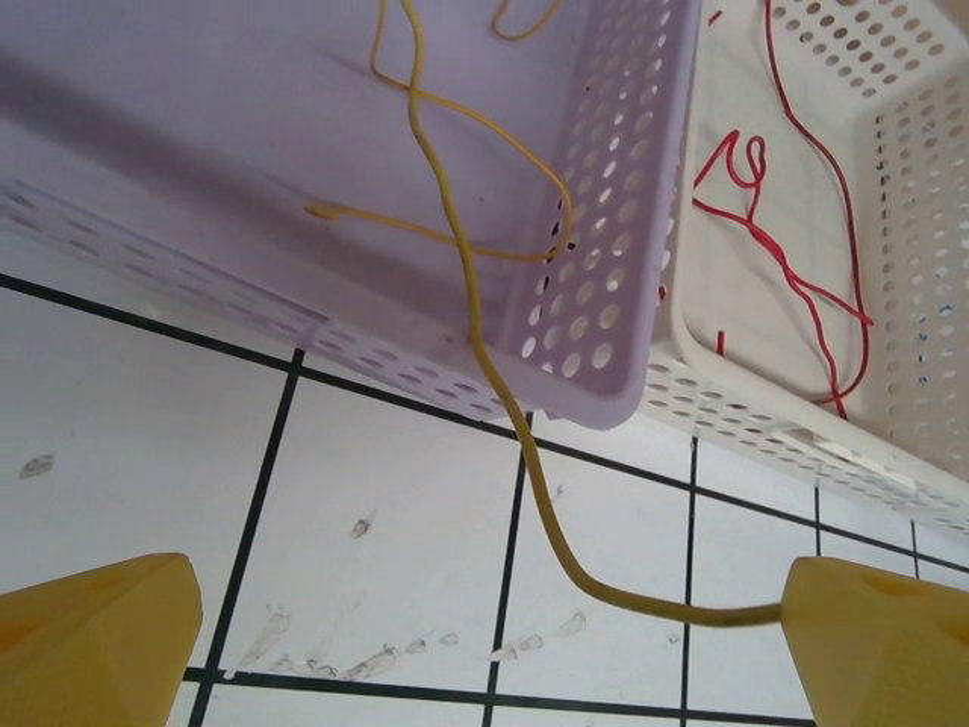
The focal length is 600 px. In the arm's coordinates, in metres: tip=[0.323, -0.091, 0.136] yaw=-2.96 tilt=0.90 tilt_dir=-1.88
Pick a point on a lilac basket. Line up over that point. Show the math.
Lilac basket: at (170, 140)
Going straight down, the gripper lands at: (294, 566)
Gap right in the image ≈ -0.058 m
Gap up in the image ≈ 0.142 m
Image right, in the arm's axes = (cos(yaw), sin(yaw)) = (cos(-2.96), sin(-2.96)) = (-0.984, -0.181)
Image up, in the arm's axes = (-sin(yaw), cos(yaw)) = (0.181, -0.984)
Move = gap right × image right + gap up × image up = -0.058 × (-0.984, -0.181) + 0.142 × (0.181, -0.984) = (0.083, -0.129) m
New position = tip + move = (0.323, -0.091) + (0.083, -0.129) = (0.406, -0.220) m
Distance to move = √(0.083² + (-0.129)²) = 0.153 m
Lined up before moving (within 0.02 m)? 0.153 ≥ 0.02, so no
